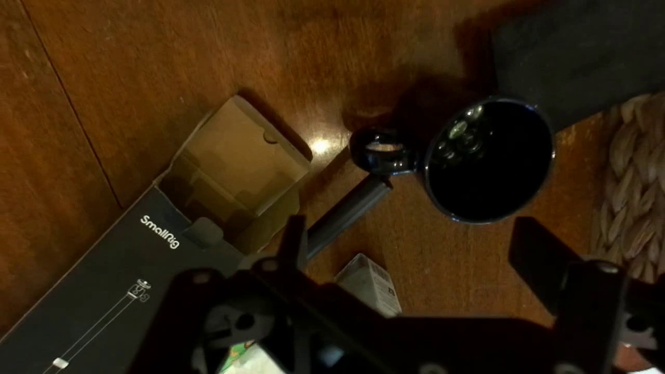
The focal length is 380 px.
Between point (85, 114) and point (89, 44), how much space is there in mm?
51

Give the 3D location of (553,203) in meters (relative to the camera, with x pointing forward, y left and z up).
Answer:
(0.354, -0.202, -0.014)

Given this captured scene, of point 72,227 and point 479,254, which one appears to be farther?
point 479,254

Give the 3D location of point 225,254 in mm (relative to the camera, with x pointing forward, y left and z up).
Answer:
(269, 78, -47)

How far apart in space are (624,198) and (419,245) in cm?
17.3

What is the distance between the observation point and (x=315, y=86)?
294 mm

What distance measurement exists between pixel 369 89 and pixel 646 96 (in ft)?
0.71

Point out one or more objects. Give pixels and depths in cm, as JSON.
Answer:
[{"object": "SmallRig carton", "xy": [114, 276], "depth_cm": 26.8}]

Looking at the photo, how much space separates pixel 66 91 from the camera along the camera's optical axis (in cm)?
28.0

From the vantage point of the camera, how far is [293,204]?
0.30m

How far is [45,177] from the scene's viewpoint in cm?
30.4

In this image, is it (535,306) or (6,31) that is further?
(535,306)

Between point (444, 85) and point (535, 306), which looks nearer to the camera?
point (444, 85)

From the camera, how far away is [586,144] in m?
0.33

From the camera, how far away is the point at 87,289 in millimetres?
271

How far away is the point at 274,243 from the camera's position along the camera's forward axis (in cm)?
33.7

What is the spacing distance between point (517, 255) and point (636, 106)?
0.764 feet

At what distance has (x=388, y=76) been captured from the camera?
0.971 feet
